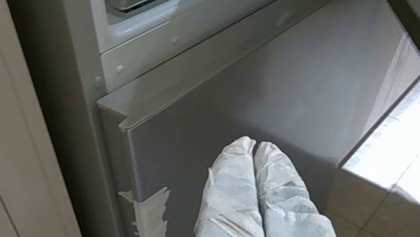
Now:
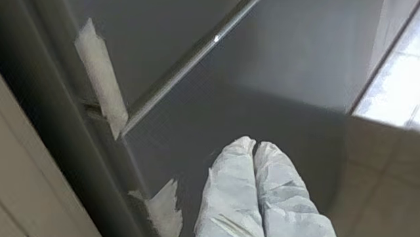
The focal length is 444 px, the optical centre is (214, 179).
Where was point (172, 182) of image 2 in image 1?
[165, 190]
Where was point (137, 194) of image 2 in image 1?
[129, 196]
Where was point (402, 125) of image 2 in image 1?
[387, 187]
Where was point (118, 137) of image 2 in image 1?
[123, 130]
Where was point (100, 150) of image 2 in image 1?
[100, 144]
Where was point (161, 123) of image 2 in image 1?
[166, 129]
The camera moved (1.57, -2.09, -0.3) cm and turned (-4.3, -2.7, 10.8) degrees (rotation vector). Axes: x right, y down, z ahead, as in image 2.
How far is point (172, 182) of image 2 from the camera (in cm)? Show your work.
In image 1: (165, 190)
Lens distortion: small
With the camera's turn undone = (165, 190) rotated by (4.3, 2.7, -10.8) degrees = (186, 164)
Disparity in y = 164 − 182 = -18 px
Pixels from centre = 164 − 179 = -15 px
Depth = (focal length × move down − pixels from centre × move ahead) / disparity = (444 × (-2.09) − (-15) × (-0.3)) / (-18) = (-927.96 − 4.5) / (-18) = -932.46 / (-18) = 51.8 cm
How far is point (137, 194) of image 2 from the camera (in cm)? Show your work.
In image 1: (129, 196)
Lens distortion: small
With the camera's turn undone = (129, 196) rotated by (4.3, 2.7, -10.8) degrees = (152, 176)
Disparity in y = 176 − 194 = -18 px
Pixels from centre = 176 − 179 = -3 px
Depth = (focal length × move down − pixels from centre × move ahead) / disparity = (444 × (-2.09) − (-3) × (-0.3)) / (-18) = (-927.96 − 0.9) / (-18) = -928.86 / (-18) = 51.6 cm
